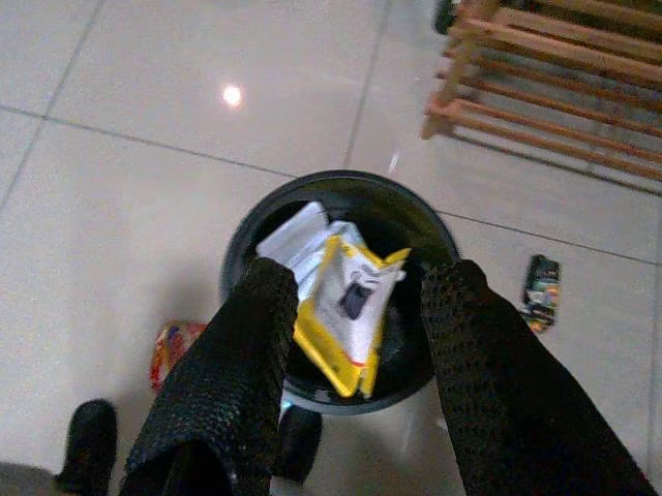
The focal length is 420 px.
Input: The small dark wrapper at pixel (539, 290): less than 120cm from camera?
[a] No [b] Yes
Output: [b] Yes
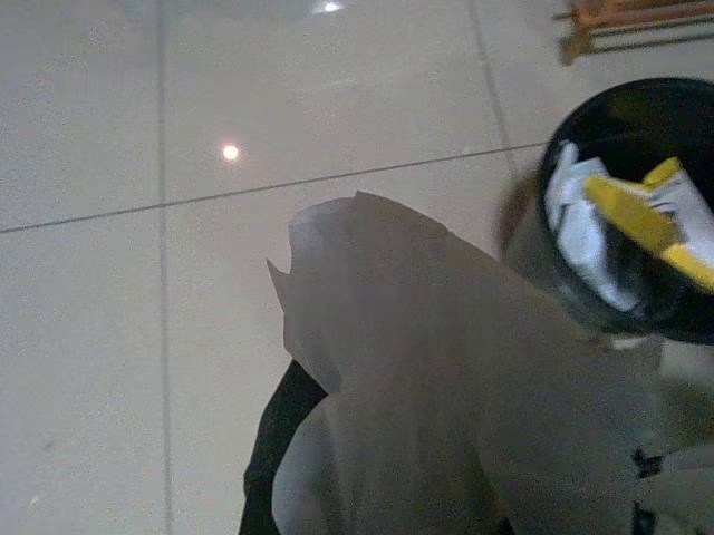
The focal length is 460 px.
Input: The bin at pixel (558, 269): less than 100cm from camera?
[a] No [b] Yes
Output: [b] Yes
